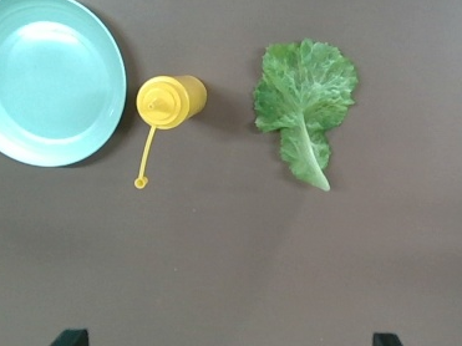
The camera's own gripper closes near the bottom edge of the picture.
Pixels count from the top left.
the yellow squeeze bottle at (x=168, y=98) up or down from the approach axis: up
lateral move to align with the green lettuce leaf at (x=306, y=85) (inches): right: 2.4
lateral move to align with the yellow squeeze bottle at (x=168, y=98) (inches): left: 2.8
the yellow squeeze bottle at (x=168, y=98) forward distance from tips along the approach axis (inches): 10.6
